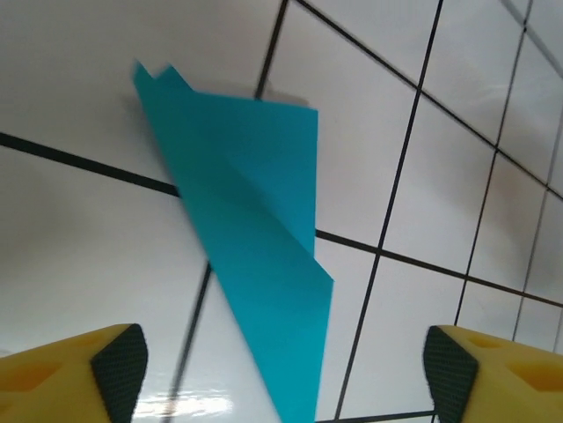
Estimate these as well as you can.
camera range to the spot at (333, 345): 19 cm
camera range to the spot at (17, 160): 11 cm
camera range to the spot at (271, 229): 15 cm
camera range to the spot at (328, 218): 18 cm
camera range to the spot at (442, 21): 21 cm
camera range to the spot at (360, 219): 19 cm
